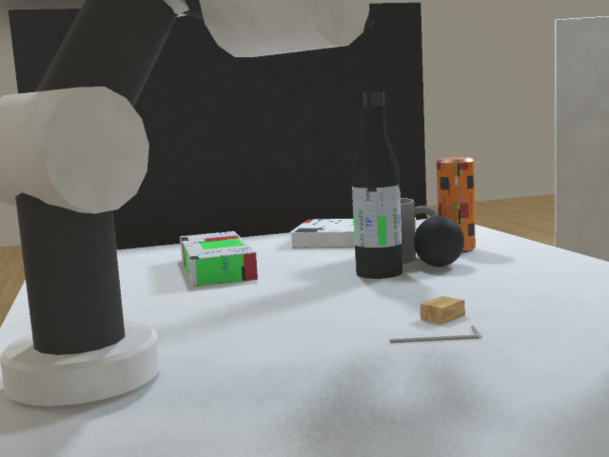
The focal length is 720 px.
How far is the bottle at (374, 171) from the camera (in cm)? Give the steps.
Physical span ≈ 23.0 cm
Edge pixels: (372, 93), (379, 278)
Apparent span = √((379 − 372)² + (278 − 93)²) = 185 px
Distance from the camera = focal length × physical span ÷ apparent span = 720 × 23.0 ÷ 185 = 89.5 cm
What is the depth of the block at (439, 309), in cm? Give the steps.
Physical span ≈ 4.5 cm
Edge pixels: (421, 309), (464, 309)
Apparent span = 464 − 421 = 43 px
Distance from the camera = focal length × physical span ÷ apparent span = 720 × 4.5 ÷ 43 = 75.3 cm
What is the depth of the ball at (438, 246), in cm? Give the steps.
Physical span ≈ 6.4 cm
Edge pixels: (438, 216), (438, 266)
Apparent span = 266 − 216 = 50 px
Distance from the camera = focal length × physical span ÷ apparent span = 720 × 6.4 ÷ 50 = 92.2 cm
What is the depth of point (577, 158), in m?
1.663
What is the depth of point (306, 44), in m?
0.565
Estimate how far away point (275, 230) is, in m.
1.398
